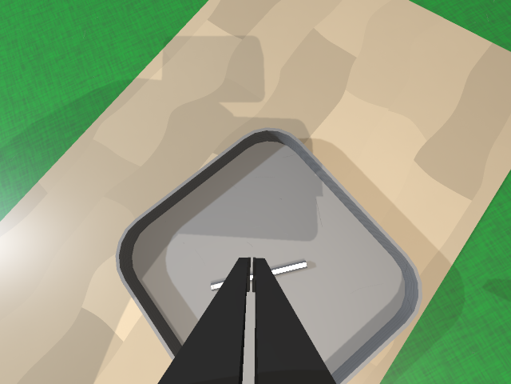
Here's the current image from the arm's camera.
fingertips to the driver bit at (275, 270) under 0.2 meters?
yes
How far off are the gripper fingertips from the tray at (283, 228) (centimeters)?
roughly 8.9 centimeters
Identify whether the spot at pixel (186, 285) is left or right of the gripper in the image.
left
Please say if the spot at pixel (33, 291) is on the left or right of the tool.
left
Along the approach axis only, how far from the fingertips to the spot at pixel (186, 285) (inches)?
roughly 2.8 inches
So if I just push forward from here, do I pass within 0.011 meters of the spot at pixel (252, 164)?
no
